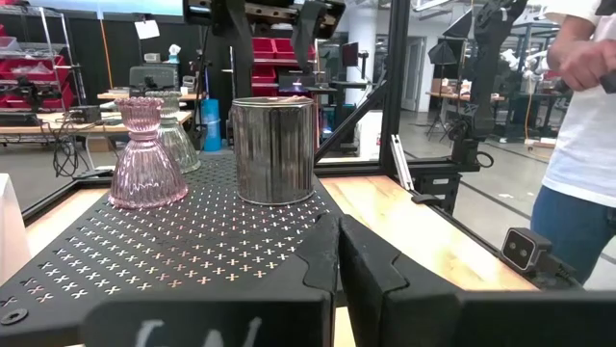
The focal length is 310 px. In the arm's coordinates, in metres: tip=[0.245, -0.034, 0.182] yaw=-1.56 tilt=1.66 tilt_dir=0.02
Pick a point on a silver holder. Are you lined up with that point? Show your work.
Silver holder: pixel (274, 148)
Going straight down, the gripper lands: below the image
Error right in the image: about -0.041 m
Error up in the image: about 0.160 m
Image right, in the arm's axes = (cos(yaw), sin(yaw)) = (cos(-1.56), sin(-1.56)) = (0.011, -1.000)
Image up, in the arm's axes = (-sin(yaw), cos(yaw)) = (1.000, 0.011)
Move = error right * image right + error up * image up = -0.041 * (0.011, -1.000) + 0.160 * (1.000, 0.011) = (0.160, 0.043) m
Target = tip + move = (0.245, -0.034) + (0.160, 0.043) = (0.405, 0.009) m
Distance to move = sqrt(0.160^2 + 0.043^2) = 0.166 m
Lined up (within 0.02 m)? 0.166 >= 0.02, so no
